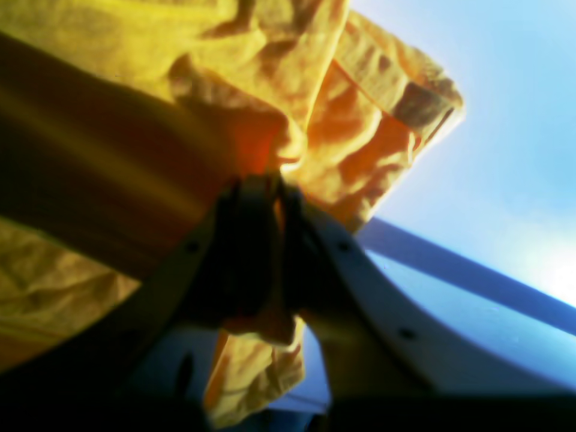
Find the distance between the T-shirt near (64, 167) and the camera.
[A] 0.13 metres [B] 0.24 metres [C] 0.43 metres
[A] 0.13 metres
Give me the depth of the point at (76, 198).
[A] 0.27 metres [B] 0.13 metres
[B] 0.13 metres
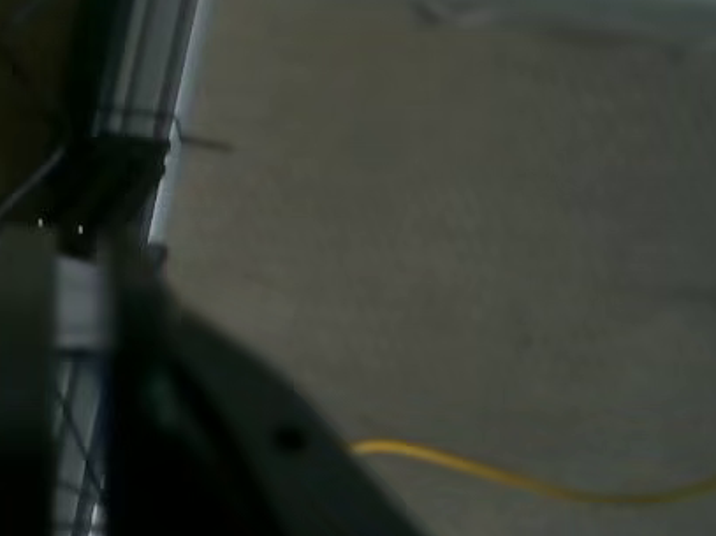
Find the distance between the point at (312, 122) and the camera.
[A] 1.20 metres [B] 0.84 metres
[B] 0.84 metres
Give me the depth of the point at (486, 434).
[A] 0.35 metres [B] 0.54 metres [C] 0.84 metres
[C] 0.84 metres
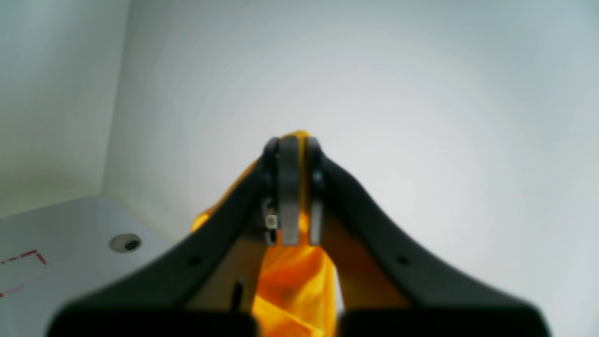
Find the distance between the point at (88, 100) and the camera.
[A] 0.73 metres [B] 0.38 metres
[A] 0.73 metres
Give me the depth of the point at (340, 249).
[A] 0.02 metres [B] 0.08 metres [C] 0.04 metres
[B] 0.08 metres
